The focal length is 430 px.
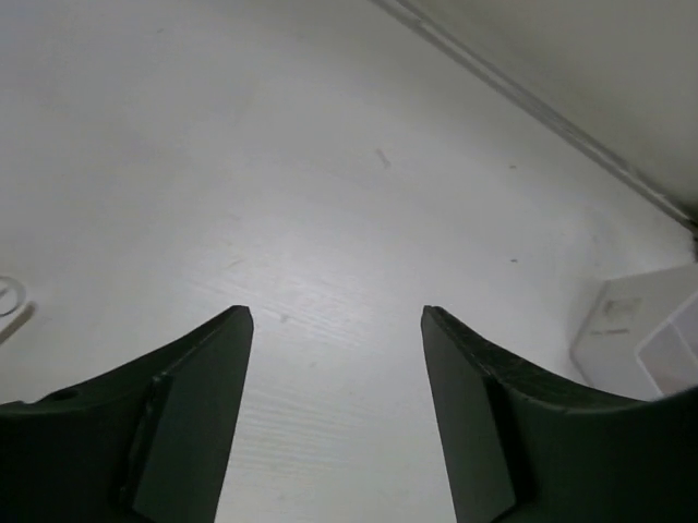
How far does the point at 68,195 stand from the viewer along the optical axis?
0.261m

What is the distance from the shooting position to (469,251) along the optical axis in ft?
1.398

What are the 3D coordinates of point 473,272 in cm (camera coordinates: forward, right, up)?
(42.2, 12.1, -0.5)

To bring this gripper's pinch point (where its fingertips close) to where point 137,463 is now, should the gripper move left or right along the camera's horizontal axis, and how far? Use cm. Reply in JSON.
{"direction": "left", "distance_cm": 3.0}

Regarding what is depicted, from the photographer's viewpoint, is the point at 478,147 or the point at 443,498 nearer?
the point at 443,498

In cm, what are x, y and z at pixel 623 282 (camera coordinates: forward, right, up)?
(51.8, 33.3, -1.8)

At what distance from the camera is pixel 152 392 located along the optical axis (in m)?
0.077

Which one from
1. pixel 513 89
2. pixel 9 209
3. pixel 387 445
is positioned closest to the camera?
pixel 9 209

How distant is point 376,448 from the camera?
13.12 inches

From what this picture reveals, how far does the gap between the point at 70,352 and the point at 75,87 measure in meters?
0.170

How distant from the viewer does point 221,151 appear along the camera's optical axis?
31.7 cm

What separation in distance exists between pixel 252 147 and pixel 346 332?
162 mm

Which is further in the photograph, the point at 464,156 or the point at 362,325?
the point at 464,156

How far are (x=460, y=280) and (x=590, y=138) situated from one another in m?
0.358

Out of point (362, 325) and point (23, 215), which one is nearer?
point (23, 215)

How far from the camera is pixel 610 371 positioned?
0.446m

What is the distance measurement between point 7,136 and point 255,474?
0.261m

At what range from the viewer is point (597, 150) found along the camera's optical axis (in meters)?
0.598

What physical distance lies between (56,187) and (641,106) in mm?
638

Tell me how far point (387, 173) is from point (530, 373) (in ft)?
1.068

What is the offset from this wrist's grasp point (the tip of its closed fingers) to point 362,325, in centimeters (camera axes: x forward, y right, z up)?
(19.9, 1.4, -3.1)

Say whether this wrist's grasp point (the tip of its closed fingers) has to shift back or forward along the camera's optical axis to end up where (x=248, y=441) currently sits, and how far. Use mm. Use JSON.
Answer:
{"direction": "forward", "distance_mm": 137}

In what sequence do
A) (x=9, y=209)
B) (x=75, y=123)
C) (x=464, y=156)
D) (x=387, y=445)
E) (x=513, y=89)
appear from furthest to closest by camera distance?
(x=513, y=89) → (x=464, y=156) → (x=387, y=445) → (x=75, y=123) → (x=9, y=209)

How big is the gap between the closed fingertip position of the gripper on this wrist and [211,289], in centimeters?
17.1

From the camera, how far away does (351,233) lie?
1.180 feet

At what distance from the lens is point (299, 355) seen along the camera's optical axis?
31.6 centimetres

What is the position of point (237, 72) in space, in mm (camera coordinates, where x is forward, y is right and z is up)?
(336, -91, 155)
